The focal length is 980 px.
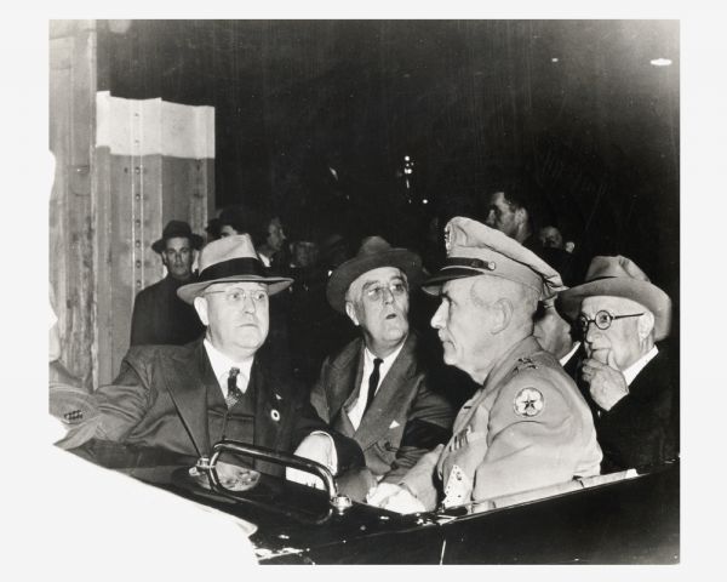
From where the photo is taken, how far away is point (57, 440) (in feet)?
11.9

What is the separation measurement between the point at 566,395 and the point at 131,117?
6.16 ft

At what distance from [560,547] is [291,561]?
90 centimetres

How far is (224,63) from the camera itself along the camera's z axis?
3.65 metres

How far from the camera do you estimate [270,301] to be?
363 centimetres

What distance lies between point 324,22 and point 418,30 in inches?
13.8

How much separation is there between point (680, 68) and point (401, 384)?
1.55 metres

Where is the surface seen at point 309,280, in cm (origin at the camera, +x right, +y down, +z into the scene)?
(-20, -4, 363)

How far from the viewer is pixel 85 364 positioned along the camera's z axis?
3.64m

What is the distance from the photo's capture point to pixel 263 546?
299cm

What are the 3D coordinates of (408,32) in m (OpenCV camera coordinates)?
(0.17, -0.95, 3.61)

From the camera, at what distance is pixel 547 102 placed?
3572 mm

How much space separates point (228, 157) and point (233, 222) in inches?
9.4

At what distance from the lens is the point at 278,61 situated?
363cm

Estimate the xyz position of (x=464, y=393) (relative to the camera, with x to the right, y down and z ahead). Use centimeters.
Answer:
(36, 37, 351)

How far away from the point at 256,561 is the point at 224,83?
172 cm

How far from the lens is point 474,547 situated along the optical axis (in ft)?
10.1

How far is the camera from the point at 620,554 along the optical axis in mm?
3350
